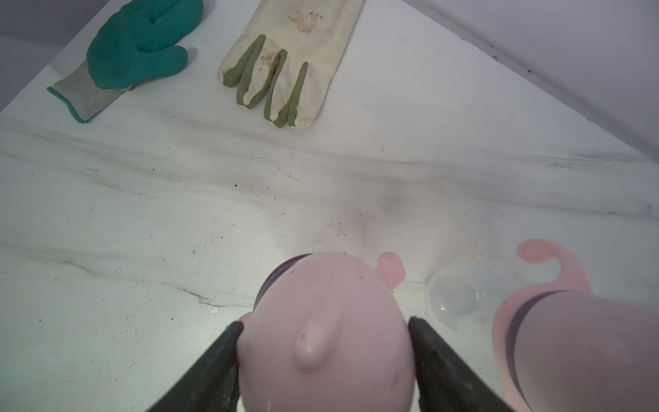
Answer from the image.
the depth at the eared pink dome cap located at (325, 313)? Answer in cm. 7.4
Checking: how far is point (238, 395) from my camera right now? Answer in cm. 8.7
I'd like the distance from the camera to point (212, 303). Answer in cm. 26.2
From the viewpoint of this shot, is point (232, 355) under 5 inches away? Yes
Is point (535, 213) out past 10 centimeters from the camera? Yes
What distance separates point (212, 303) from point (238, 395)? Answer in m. 0.203
